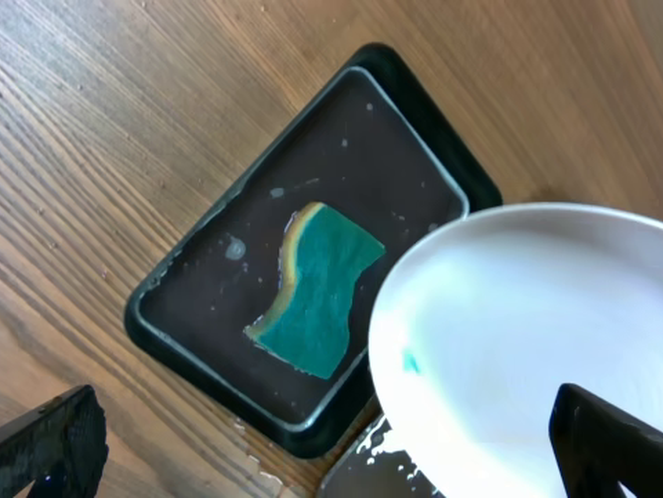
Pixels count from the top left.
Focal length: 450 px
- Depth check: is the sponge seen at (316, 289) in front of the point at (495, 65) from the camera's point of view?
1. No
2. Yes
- 2
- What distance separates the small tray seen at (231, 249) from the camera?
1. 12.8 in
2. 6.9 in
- 1
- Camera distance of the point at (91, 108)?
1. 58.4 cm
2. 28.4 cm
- 2
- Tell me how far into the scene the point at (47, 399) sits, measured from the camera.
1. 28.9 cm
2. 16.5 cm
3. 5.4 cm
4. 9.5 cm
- 1
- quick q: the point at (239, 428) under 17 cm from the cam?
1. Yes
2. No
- 2
